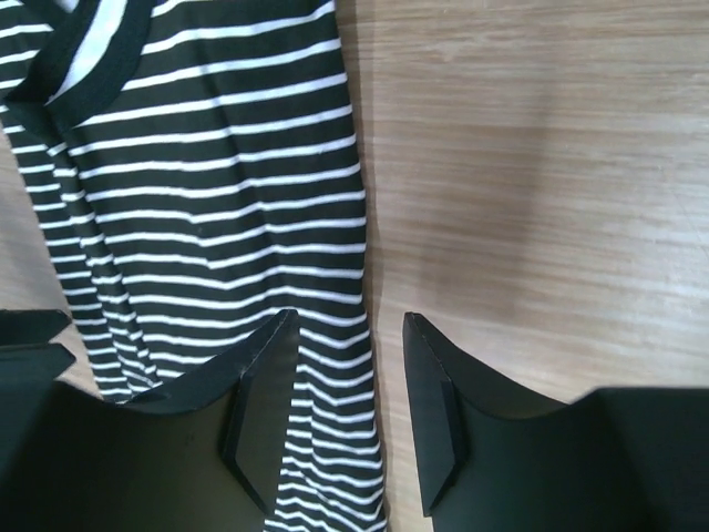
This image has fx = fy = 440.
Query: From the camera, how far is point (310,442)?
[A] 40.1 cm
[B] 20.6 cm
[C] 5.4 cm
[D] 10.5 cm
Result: B
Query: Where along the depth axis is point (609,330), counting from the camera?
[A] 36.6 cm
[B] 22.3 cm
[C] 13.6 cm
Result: C
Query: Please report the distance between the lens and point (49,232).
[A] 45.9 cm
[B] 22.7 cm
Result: B
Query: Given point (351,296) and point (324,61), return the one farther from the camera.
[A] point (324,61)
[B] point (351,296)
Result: B
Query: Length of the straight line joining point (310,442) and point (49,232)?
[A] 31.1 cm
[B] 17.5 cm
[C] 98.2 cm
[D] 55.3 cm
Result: B
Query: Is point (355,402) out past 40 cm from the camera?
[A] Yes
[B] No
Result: B
